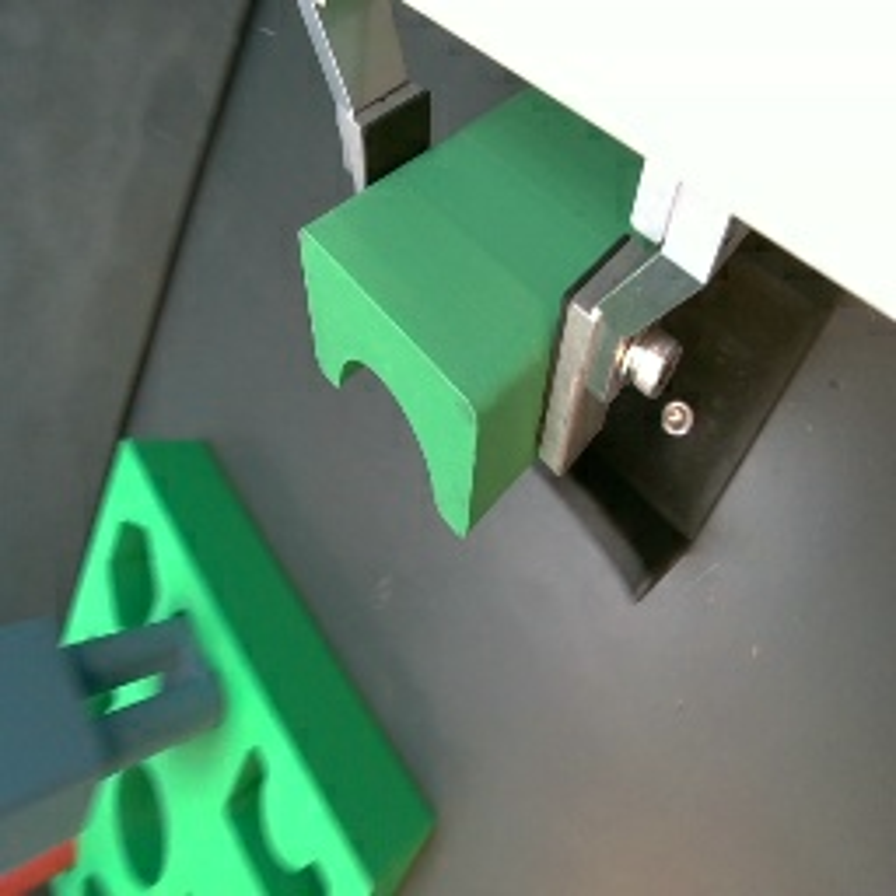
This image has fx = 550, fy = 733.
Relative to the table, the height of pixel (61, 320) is 4.6 cm.
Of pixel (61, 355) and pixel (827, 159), pixel (827, 159) is higher.
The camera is 21.9 cm above the table.
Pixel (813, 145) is 14.7 cm above the table.
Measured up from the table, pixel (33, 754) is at 13.1 cm.
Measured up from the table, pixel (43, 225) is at 6.2 cm.
